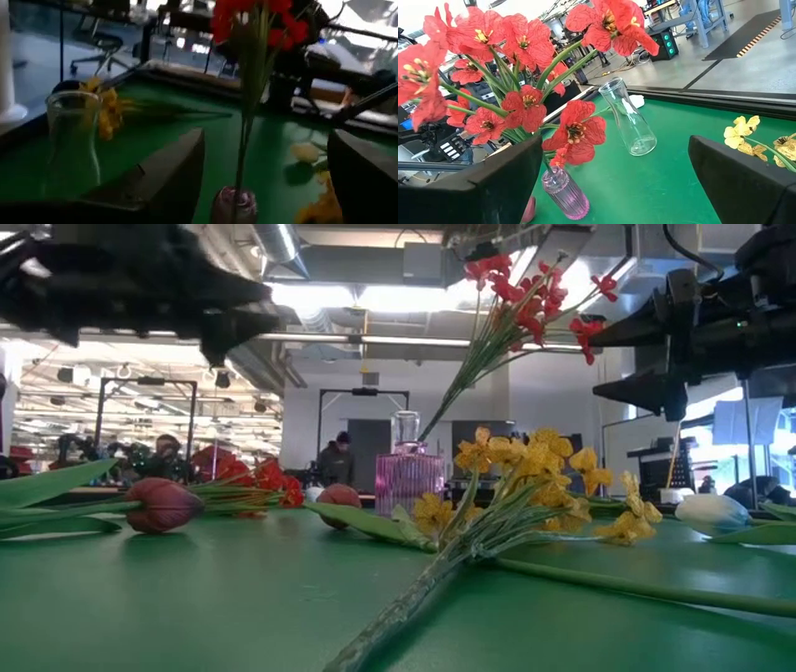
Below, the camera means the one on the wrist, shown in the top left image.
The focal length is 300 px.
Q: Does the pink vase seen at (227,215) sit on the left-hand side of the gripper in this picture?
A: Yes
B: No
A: A
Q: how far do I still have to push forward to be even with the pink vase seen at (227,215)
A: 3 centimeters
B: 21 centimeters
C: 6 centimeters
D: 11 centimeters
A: D
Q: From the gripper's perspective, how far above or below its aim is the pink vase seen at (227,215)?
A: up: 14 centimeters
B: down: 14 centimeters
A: B
